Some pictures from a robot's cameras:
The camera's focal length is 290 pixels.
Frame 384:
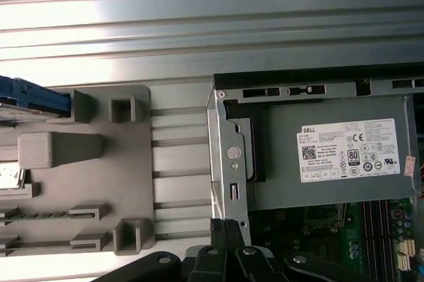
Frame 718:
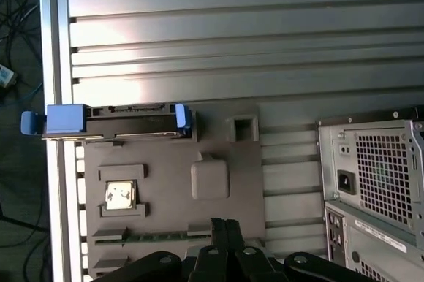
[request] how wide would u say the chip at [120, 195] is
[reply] About 1.4 inches.
